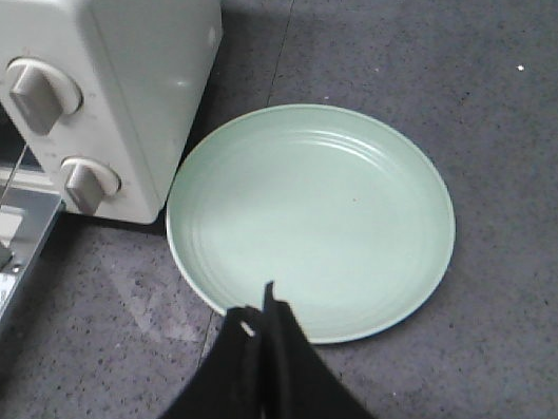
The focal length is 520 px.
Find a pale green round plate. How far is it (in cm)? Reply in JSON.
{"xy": [311, 221], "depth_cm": 37.9}
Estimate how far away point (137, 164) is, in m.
0.30
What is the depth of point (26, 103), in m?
0.24
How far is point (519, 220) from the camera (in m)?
0.38
